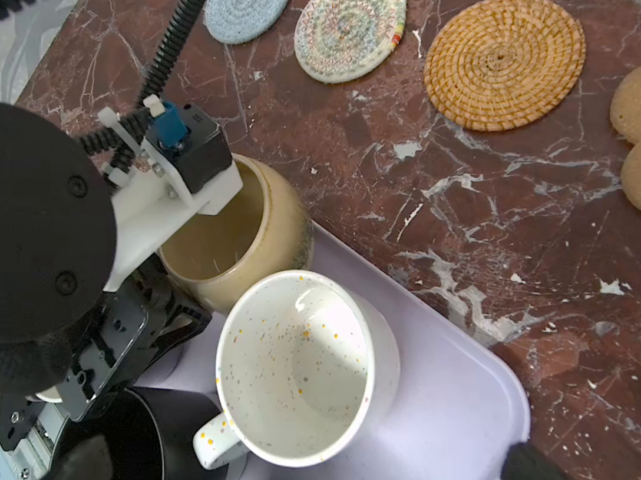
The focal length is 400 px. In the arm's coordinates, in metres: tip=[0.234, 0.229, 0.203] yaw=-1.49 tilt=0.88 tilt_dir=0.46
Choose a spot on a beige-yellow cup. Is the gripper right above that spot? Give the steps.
Beige-yellow cup: pixel (268, 237)
Going straight down, the gripper lands at: (416, 406)
Gap right in the image ≈ -0.064 m
Gap up in the image ≈ 0.092 m
Image right, in the arm's axes = (cos(yaw), sin(yaw)) = (cos(-1.49), sin(-1.49)) = (0.081, -0.997)
Image up, in the arm's axes = (-sin(yaw), cos(yaw)) = (0.997, 0.081)
Move = gap right · image right + gap up · image up = -0.064 · (0.081, -0.997) + 0.092 · (0.997, 0.081) = (0.087, 0.071) m
New position = tip + move = (0.234, 0.229) + (0.087, 0.071) = (0.321, 0.300) m
Length of the move = √(0.087² + 0.071²) = 0.112 m
Lined up (within 0.02 m)? 0.112 ≥ 0.02, so no
